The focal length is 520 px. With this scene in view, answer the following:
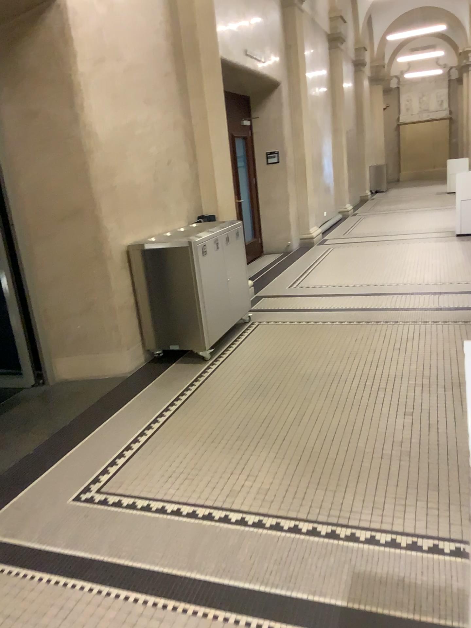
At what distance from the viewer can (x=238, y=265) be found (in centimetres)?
479

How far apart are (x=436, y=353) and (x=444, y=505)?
5.91ft

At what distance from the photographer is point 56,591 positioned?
199cm

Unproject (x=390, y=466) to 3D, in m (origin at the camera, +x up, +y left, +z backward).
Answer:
(-0.78, -0.77, -2.56)

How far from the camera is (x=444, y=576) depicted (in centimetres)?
187

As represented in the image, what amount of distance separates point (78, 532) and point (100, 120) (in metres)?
2.89

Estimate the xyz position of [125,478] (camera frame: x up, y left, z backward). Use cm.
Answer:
(-89, 57, -271)

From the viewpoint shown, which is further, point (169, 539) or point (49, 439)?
point (49, 439)

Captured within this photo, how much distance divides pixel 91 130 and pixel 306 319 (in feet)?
8.20

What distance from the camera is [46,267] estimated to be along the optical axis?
3965mm

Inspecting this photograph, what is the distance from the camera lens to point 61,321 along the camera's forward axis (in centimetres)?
409

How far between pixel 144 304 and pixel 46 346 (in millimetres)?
839

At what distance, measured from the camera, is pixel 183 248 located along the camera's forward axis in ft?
13.1

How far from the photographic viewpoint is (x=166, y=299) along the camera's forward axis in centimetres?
414

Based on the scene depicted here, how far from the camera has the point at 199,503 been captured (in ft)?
8.02

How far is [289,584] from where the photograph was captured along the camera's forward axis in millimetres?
1931

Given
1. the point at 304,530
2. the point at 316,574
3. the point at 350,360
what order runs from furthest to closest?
the point at 350,360
the point at 304,530
the point at 316,574

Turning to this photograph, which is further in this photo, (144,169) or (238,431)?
(144,169)

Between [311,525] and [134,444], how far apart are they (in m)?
1.25

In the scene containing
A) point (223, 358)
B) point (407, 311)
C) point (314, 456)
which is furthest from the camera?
point (407, 311)

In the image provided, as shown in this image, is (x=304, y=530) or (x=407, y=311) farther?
(x=407, y=311)

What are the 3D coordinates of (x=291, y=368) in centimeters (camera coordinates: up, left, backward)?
(-46, -43, -391)

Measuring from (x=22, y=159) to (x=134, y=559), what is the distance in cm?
287
